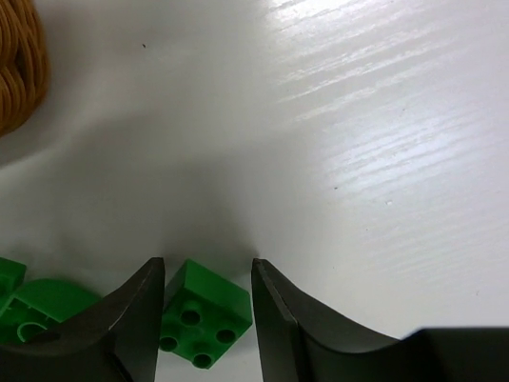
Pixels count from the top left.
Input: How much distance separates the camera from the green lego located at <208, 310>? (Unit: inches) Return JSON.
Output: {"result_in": 5.4}
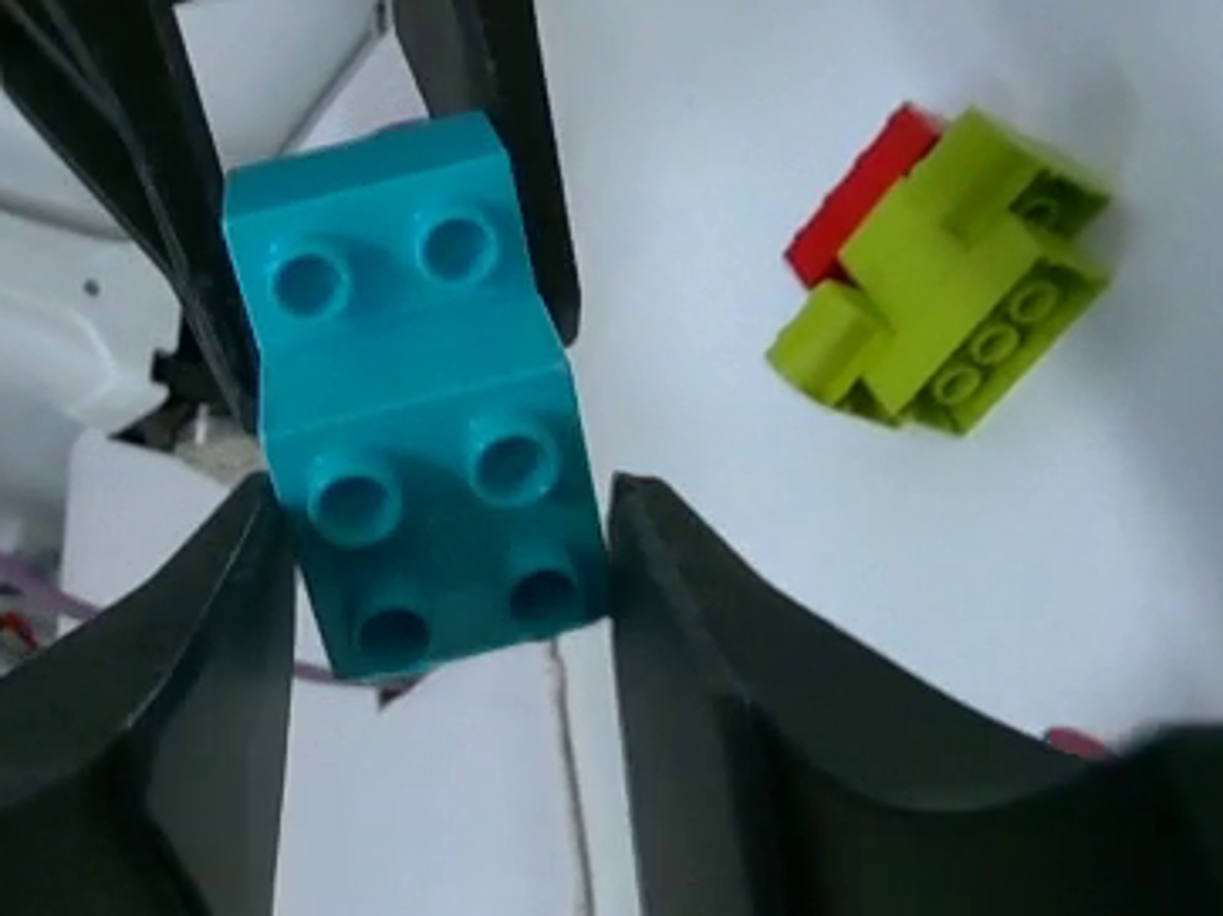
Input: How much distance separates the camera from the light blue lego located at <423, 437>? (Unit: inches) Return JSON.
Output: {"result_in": 5.2}
